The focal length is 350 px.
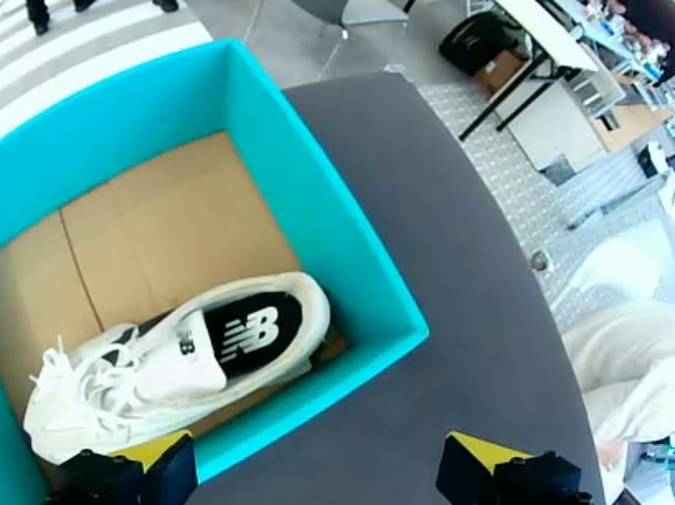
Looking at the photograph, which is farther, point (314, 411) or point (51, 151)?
point (51, 151)

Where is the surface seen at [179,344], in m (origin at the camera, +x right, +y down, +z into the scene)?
(-0.104, 0.057, 0.205)

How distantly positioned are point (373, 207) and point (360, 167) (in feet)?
0.185

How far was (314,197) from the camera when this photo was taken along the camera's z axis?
270 mm

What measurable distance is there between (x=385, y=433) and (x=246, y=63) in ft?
1.238

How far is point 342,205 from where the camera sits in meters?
0.239

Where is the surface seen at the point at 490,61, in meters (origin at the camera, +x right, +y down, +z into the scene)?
(0.935, -1.211, 1.765)

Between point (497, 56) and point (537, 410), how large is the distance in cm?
205.6

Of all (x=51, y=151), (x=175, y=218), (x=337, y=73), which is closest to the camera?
(x=51, y=151)

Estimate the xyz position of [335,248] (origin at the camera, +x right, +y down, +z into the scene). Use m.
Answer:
(-0.001, -0.003, 0.275)

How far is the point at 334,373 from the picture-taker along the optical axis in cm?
23.3

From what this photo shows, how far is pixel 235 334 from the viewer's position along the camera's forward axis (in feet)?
0.852

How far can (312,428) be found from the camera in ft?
1.002

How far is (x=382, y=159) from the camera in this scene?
44.3cm

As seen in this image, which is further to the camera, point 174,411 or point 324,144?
point 324,144

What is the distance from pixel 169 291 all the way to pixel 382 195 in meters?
0.267

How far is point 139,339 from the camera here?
0.207 metres

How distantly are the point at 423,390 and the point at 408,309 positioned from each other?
17.8 centimetres

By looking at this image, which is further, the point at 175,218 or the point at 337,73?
the point at 337,73

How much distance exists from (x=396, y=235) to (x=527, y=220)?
61.36 inches

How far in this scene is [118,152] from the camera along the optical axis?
0.965 ft

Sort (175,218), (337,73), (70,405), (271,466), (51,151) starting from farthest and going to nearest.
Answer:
(337,73) > (175,218) > (271,466) > (51,151) > (70,405)

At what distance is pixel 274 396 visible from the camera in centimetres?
27.8
